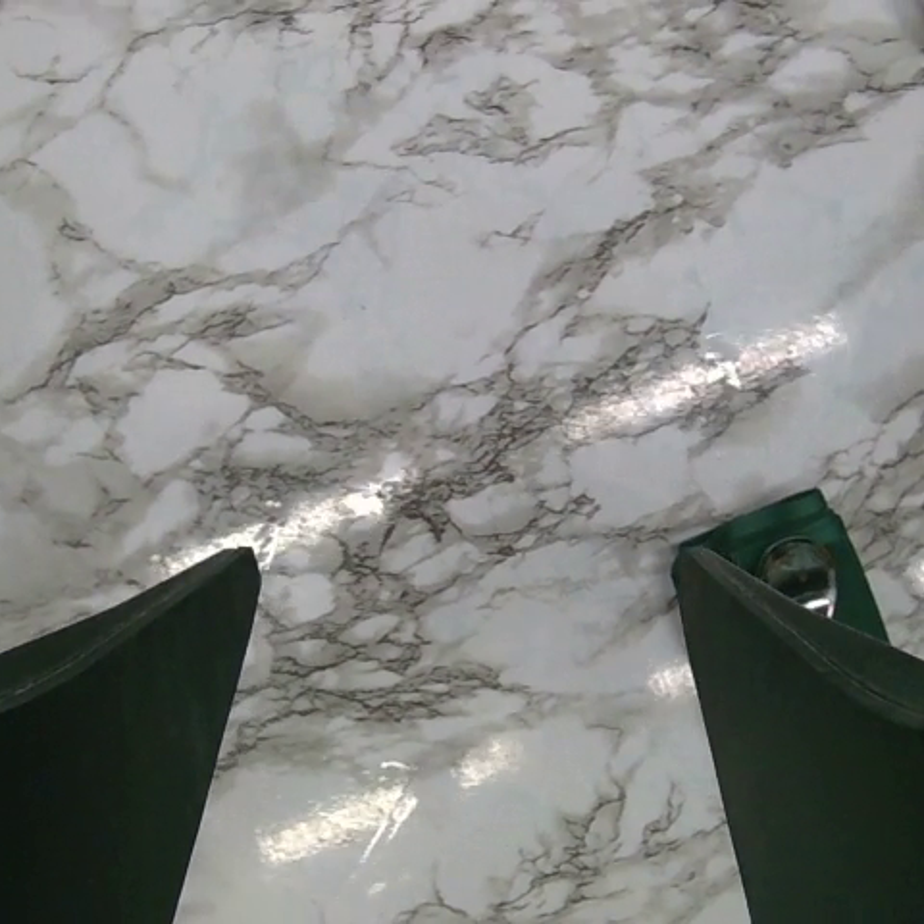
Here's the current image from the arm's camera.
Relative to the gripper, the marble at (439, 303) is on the left.
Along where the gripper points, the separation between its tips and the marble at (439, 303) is two hundred millimetres.
